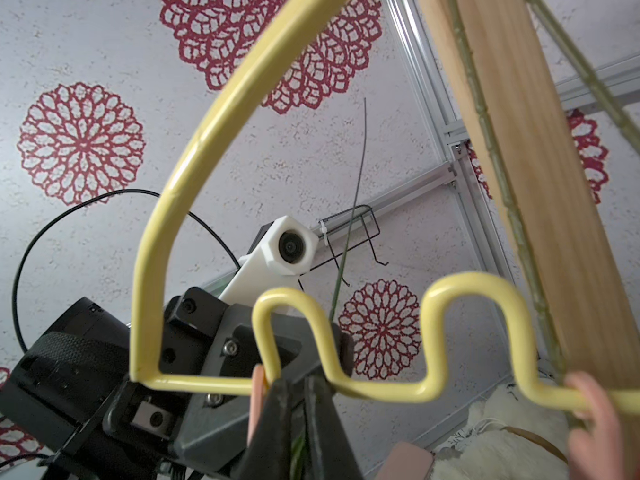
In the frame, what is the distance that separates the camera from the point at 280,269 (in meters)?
0.213

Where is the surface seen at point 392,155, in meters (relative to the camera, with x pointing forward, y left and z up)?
(0.575, -0.129, 0.143)

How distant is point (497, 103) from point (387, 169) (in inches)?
15.42

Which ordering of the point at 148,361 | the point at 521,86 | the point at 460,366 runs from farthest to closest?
the point at 460,366, the point at 521,86, the point at 148,361

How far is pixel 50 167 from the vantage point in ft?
1.413

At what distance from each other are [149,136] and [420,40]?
0.475 m

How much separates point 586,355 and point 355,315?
38.6 cm

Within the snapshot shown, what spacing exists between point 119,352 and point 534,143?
0.887ft

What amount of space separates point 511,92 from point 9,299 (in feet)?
2.081

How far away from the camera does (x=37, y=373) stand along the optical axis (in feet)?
0.567

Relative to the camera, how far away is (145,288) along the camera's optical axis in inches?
3.39

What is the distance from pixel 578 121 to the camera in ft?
1.311

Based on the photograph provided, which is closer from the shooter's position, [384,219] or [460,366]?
[384,219]

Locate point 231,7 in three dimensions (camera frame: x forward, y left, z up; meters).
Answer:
(0.476, 0.143, 0.347)

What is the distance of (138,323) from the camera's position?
99 mm

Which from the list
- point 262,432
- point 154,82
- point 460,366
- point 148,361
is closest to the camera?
point 262,432

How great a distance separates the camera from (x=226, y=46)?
0.480 metres

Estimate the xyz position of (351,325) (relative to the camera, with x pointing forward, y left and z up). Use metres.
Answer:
(0.581, -0.053, -0.140)

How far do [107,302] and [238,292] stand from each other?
0.386 metres

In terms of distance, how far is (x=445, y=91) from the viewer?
55.5 cm

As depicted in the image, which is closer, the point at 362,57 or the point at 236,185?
the point at 236,185

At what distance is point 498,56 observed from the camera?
18.2cm

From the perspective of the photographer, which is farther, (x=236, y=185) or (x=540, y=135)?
(x=236, y=185)
